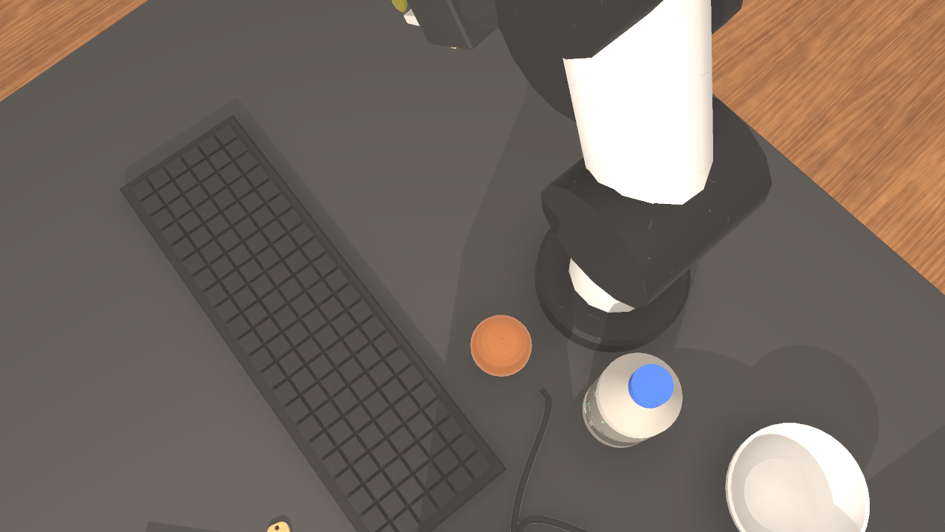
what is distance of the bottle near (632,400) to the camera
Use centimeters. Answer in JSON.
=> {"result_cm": 55.3}
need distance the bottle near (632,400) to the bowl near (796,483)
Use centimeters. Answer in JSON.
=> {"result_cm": 20.5}
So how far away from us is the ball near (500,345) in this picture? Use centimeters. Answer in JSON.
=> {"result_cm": 63.8}
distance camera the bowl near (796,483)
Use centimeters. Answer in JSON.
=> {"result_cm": 64.8}
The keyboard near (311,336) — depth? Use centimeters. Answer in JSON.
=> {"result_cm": 68.2}
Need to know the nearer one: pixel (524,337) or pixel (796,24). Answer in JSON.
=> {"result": "pixel (524,337)"}
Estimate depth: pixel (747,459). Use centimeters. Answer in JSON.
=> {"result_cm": 64.6}
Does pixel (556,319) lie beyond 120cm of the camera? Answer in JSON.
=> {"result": false}
